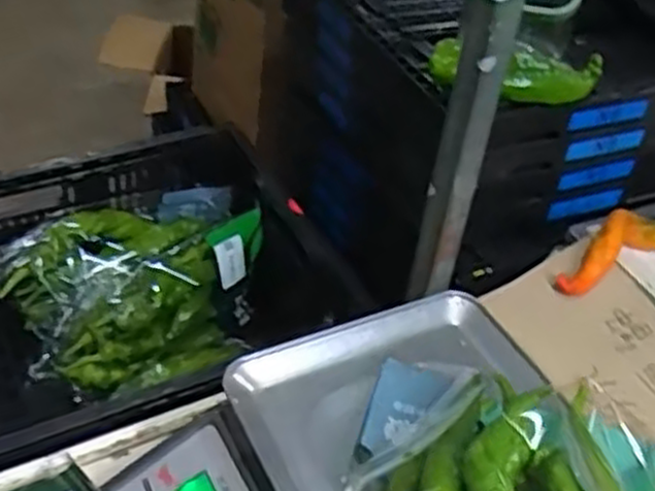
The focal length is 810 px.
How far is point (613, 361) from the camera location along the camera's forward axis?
2.445 feet

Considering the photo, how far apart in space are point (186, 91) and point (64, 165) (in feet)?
1.57

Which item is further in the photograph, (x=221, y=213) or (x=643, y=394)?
(x=221, y=213)

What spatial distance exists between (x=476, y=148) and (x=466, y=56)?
0.08 metres

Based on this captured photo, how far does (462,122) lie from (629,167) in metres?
0.28

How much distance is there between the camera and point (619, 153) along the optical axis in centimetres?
85.5

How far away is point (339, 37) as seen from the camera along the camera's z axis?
935mm

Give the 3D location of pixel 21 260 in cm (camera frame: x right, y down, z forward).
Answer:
(-36.7, 1.8, 96.2)

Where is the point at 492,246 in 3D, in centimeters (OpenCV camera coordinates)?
(17.8, 0.0, 88.0)

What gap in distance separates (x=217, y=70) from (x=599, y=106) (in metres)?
0.69

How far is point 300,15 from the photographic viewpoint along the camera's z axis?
100.3 centimetres

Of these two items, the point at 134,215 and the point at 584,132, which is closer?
the point at 584,132

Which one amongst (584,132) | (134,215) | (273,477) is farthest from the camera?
(134,215)

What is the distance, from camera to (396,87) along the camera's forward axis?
0.85 m

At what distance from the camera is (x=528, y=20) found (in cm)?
77.1

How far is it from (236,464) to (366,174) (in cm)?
45.8

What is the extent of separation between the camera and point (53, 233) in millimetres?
968

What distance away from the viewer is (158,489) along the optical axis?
23.92 inches

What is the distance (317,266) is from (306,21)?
0.998 feet

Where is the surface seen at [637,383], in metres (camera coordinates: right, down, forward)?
(0.274, 0.121, 0.729)

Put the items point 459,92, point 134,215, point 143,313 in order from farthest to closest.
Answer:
point 134,215, point 143,313, point 459,92

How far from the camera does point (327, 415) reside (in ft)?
2.00
